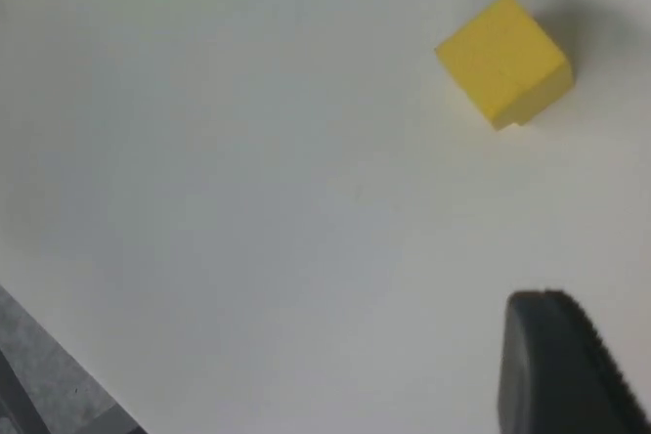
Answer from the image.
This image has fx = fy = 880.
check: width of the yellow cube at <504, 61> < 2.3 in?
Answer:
yes
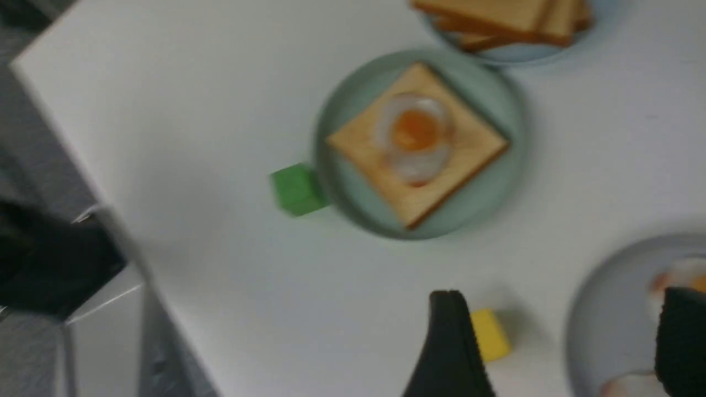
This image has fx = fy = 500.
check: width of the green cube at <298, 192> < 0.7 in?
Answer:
no
